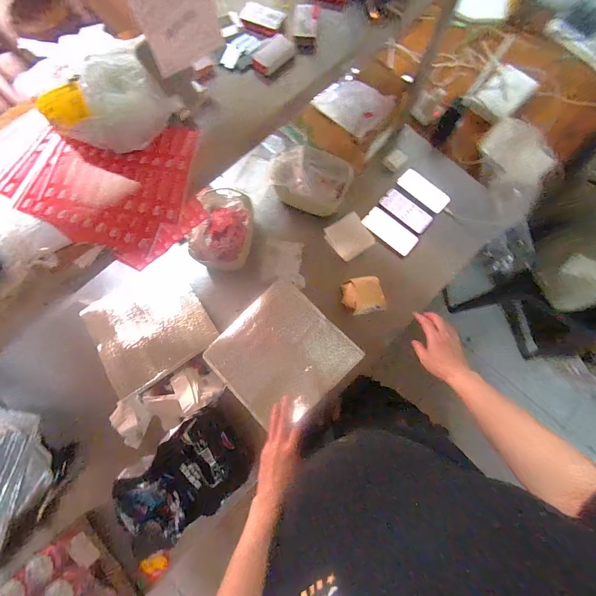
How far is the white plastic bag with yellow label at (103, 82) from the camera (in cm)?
42.4
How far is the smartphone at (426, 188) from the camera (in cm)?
87.5
